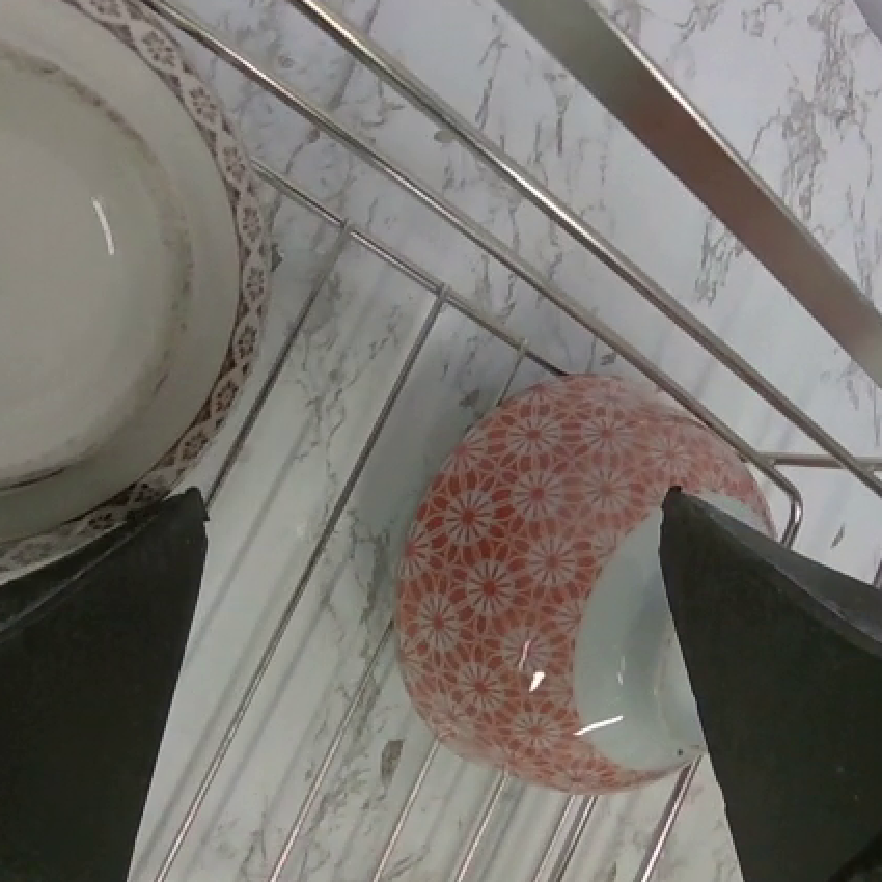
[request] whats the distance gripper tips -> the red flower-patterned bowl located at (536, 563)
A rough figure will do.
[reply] 5 centimeters
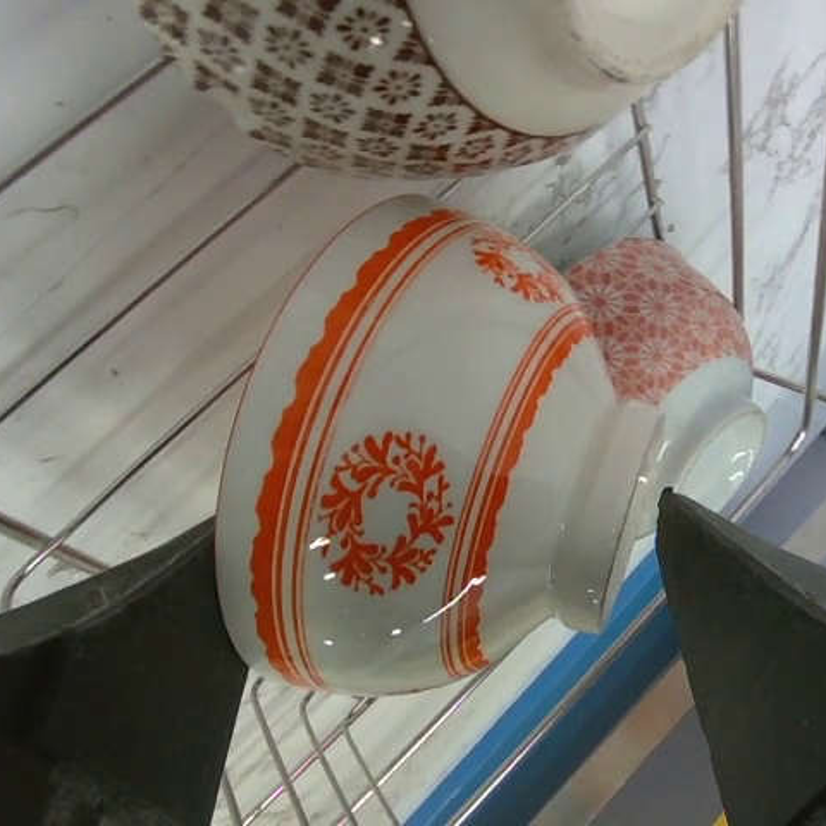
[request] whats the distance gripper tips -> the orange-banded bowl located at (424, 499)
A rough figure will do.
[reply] 5 centimeters
